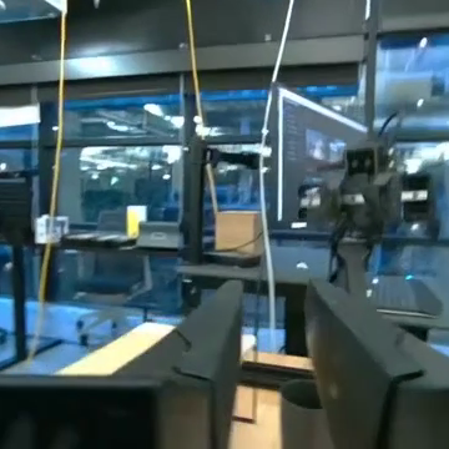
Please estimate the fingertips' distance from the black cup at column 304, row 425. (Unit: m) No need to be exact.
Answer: 0.42
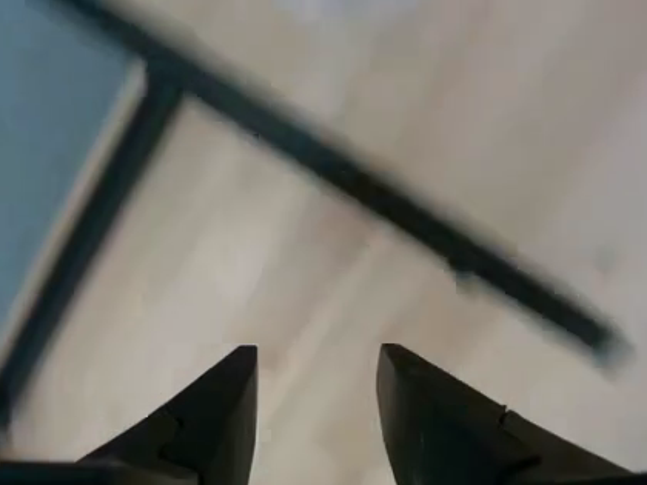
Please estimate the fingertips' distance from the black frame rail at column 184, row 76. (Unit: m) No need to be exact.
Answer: 0.09
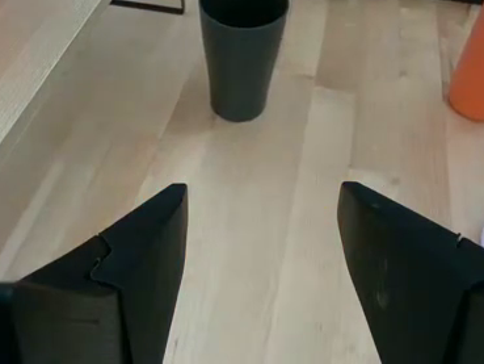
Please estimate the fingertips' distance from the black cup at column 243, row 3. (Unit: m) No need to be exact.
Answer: 0.32
